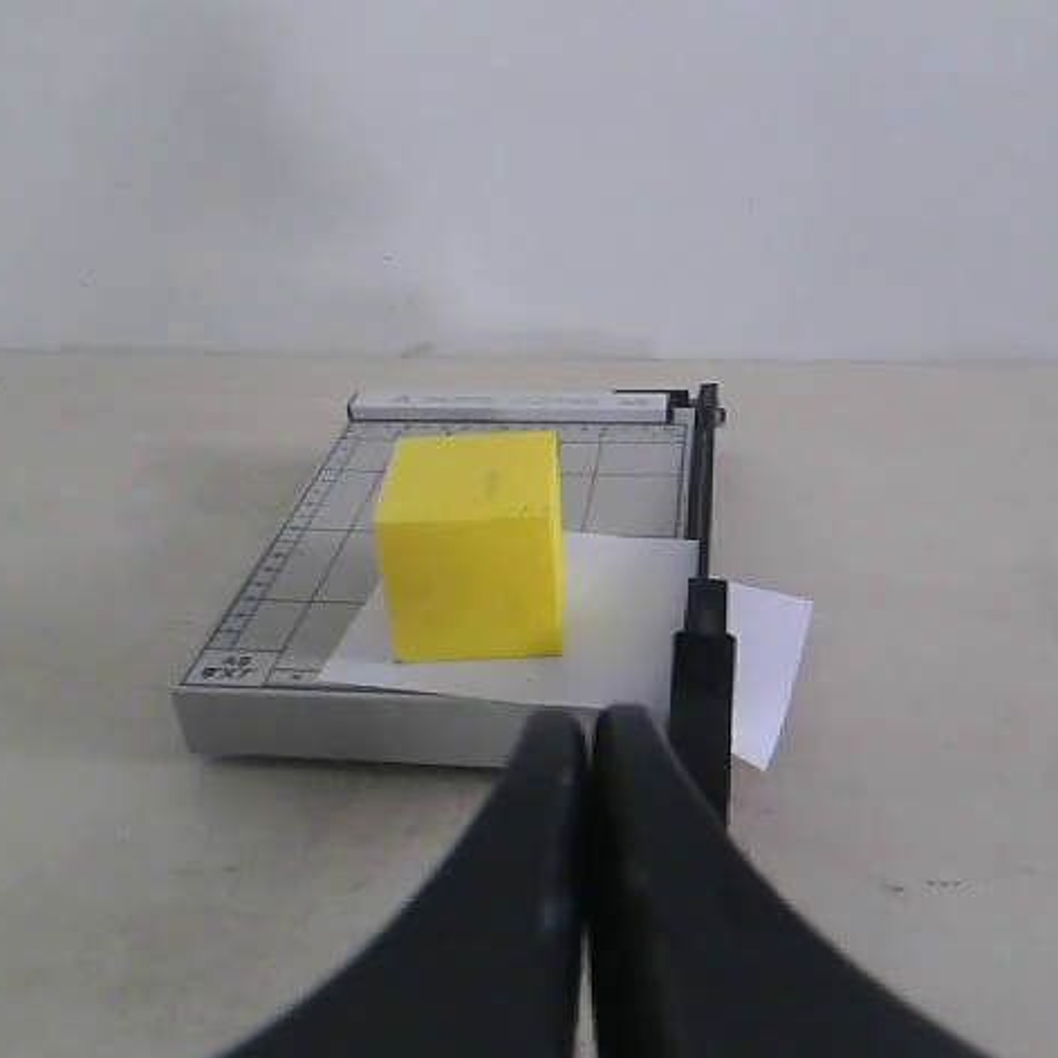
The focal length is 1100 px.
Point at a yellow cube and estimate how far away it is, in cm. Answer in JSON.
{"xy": [467, 514], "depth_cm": 36.6}
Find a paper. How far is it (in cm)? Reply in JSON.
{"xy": [626, 599], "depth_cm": 42.0}
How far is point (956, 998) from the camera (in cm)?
31.6
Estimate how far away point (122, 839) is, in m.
0.383
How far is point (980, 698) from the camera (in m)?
0.419
